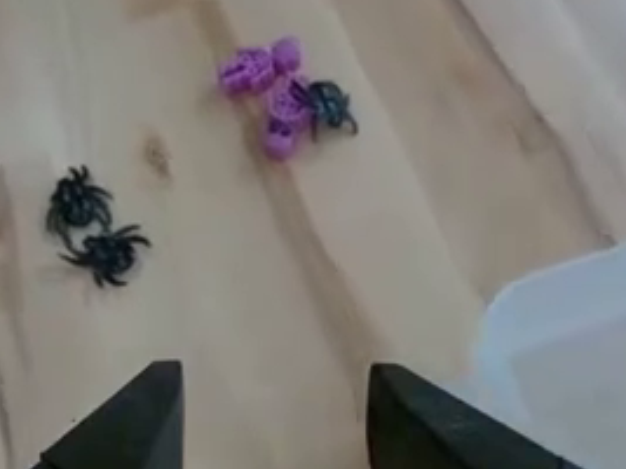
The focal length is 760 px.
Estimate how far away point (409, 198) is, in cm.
28.7
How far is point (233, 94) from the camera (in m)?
0.310
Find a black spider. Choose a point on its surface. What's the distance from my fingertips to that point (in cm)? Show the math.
Where the fingertips would meet: pixel (293, 406), depth ≈ 10.9 cm
Black spider: pixel (109, 256), depth ≈ 28.7 cm
Forward = object depth - fingertip depth = 28.7 - 10.9 = 17.8 cm
Right of the fingertips ≈ -5.2 cm
Down from the fingertips ≈ -2.6 cm
Straight-line distance = √(forward² + right² + down²) = √(17.8² + (-5.2)² + (-2.6)²) = 18.7 cm
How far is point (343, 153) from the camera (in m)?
0.296
